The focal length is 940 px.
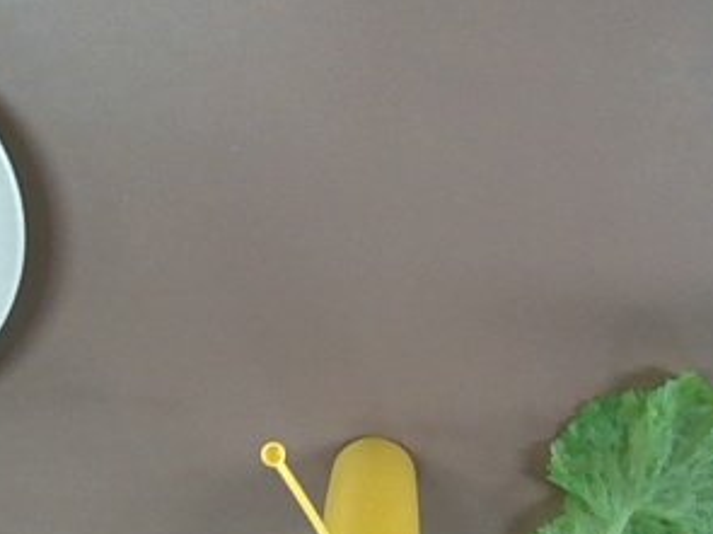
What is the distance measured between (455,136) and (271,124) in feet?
0.318

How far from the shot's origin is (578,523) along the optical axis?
0.505 m

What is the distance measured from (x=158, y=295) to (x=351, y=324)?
0.106 metres

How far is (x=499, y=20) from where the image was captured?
481 millimetres

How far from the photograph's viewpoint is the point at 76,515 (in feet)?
1.776

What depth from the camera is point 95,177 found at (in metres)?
0.505

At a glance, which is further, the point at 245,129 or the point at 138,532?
the point at 138,532

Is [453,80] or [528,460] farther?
[528,460]

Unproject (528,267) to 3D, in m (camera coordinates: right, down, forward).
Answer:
(0.093, 0.000, 0.504)

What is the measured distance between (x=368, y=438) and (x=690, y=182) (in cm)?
22.5

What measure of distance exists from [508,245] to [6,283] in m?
0.266

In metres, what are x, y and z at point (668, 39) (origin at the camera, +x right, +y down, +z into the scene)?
(0.163, -0.119, 0.479)

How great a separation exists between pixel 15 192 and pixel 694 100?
35.5 cm

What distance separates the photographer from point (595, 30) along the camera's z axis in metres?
0.480

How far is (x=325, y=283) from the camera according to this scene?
51.0 centimetres

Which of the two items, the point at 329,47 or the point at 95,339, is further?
the point at 95,339

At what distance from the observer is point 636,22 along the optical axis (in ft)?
1.568

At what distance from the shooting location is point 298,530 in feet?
1.764

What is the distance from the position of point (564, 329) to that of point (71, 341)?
0.271 m

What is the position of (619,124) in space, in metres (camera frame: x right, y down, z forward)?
(0.140, -0.075, 0.488)

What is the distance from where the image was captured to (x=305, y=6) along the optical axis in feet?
1.586
